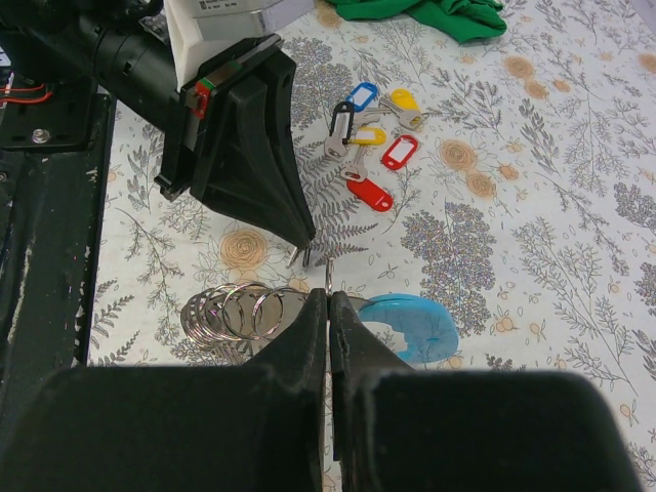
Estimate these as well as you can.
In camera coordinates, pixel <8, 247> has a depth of 30.8 centimetres.
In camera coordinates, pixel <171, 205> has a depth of 34.4 centimetres.
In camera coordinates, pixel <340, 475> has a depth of 7.3 centimetres.
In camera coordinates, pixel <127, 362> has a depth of 28.3 centimetres.
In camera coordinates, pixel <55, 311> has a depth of 29.2 centimetres.
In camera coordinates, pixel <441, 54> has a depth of 48.2 centimetres.
